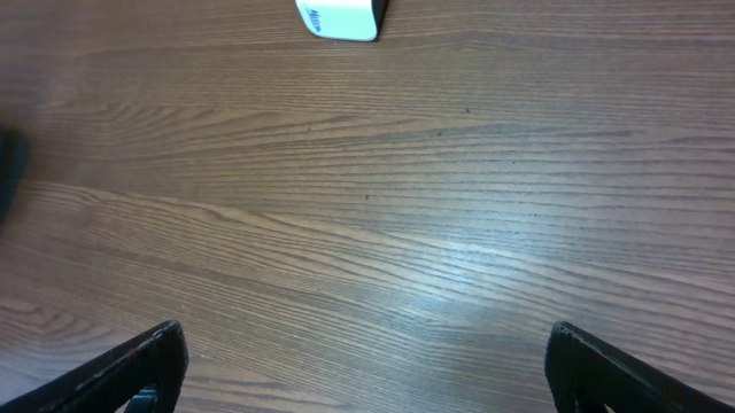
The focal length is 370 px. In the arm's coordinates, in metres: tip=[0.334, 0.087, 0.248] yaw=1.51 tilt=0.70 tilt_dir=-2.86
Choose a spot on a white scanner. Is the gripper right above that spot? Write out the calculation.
White scanner: pixel (338, 18)
Spot straight below the gripper: (442, 304)
Gap right in the image ≈ -0.096 m
Gap up in the image ≈ 0.295 m
Image right, in the arm's axes = (cos(yaw), sin(yaw)) = (cos(1.51), sin(1.51)) = (0.061, 0.998)
Image up, in the arm's axes = (-sin(yaw), cos(yaw)) = (-0.998, 0.061)
Move = gap right * image right + gap up * image up = -0.096 * (0.061, 0.998) + 0.295 * (-0.998, 0.061) = (-0.300, -0.078) m
New position = tip + move = (0.334, 0.087) + (-0.300, -0.078) = (0.034, 0.009) m
Distance to move = sqrt((-0.300)^2 + (-0.078)^2) = 0.310 m
Lined up (within 0.02 m)? 0.310 >= 0.02, so no
